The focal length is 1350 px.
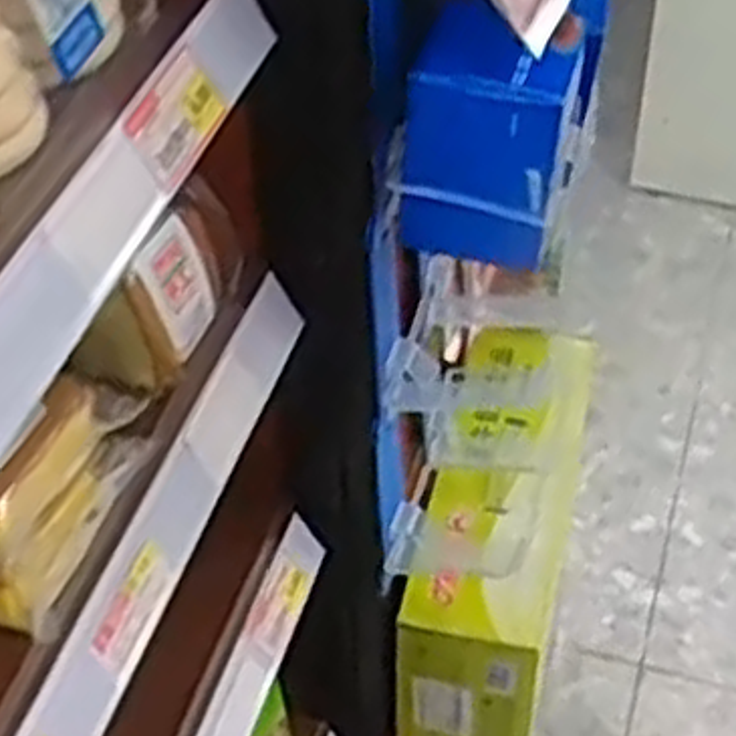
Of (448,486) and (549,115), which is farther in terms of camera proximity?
(448,486)

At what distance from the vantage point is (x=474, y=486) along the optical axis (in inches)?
44.20

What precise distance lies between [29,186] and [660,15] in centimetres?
214.1

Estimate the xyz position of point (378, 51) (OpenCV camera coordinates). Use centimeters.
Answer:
(0.5, -16.8, 70.9)

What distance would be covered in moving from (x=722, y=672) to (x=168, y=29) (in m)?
1.378

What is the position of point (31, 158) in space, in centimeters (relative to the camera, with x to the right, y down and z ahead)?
(-13.5, -8.4, 53.8)

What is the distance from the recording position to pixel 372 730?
117.1 cm

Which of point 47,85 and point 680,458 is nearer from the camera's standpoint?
point 47,85

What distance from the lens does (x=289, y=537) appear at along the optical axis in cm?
97.4

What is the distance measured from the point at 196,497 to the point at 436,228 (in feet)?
0.646

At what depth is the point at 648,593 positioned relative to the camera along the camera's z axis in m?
1.868

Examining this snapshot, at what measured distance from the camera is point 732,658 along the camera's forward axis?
1.785 meters

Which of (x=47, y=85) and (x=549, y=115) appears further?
(x=549, y=115)

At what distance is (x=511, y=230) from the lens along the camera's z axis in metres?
0.726

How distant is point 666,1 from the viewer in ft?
7.954

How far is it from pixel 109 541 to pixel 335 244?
242mm

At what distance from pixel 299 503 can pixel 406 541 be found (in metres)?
0.087

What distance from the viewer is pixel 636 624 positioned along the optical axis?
182.1cm

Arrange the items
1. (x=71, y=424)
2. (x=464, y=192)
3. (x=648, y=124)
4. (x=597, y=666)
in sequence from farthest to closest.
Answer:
(x=648, y=124) → (x=597, y=666) → (x=464, y=192) → (x=71, y=424)

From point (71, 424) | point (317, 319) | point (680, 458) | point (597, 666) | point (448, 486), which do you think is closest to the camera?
point (71, 424)

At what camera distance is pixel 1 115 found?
51.5cm

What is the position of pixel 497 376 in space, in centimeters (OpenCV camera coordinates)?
(11.9, 0.7, 124.2)

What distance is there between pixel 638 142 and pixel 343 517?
6.432 ft
